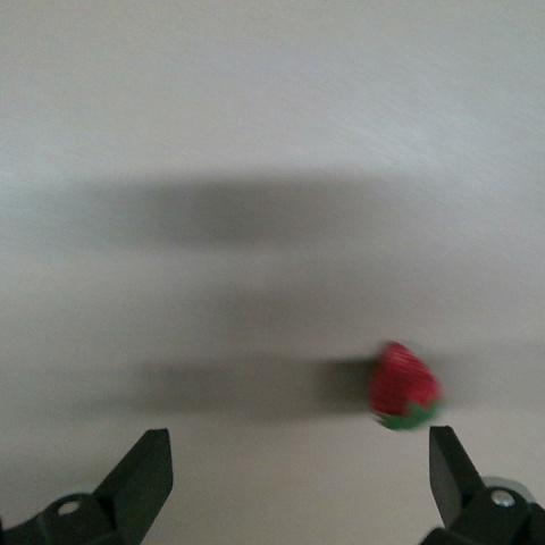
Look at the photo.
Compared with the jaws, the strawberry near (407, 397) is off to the right.
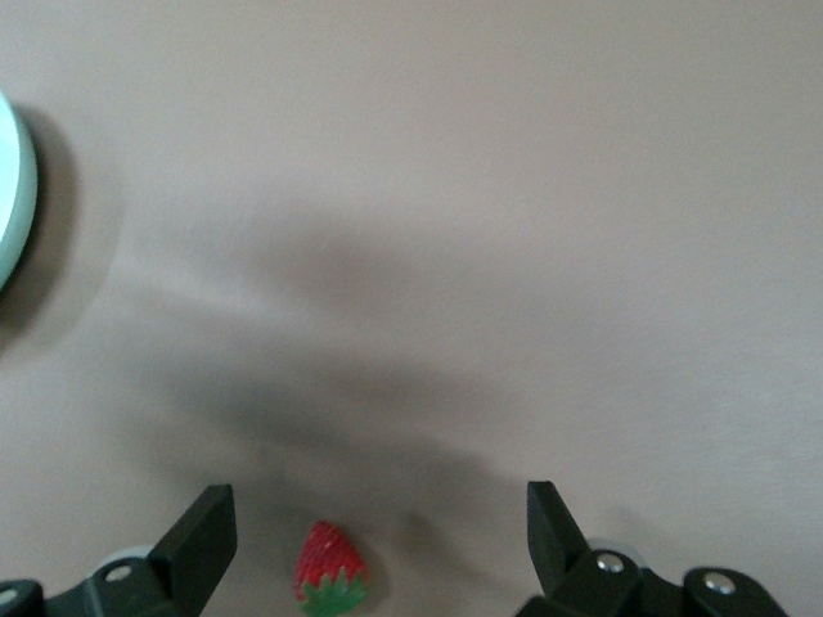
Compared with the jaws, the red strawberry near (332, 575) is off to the left.
